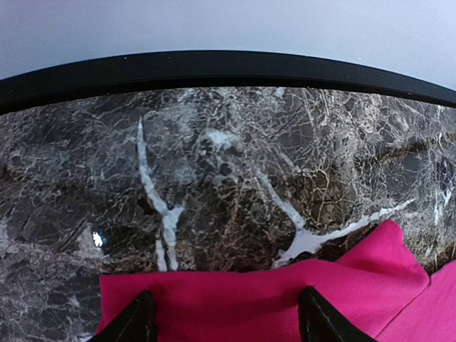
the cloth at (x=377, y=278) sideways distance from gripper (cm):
8.2 right
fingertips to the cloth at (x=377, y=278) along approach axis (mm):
11
